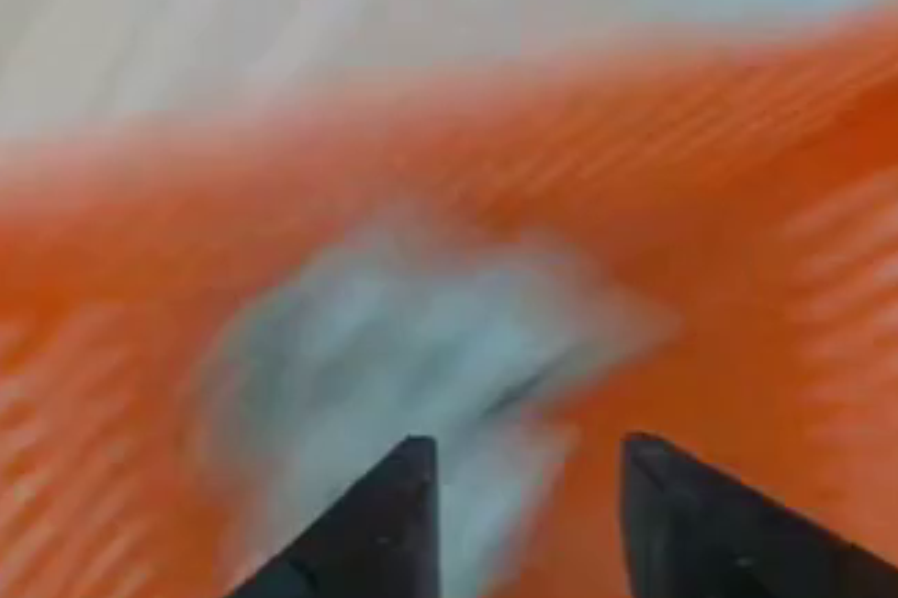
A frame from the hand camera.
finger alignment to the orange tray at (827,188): 60 mm right, then 20 mm up.
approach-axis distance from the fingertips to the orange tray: 63 mm.
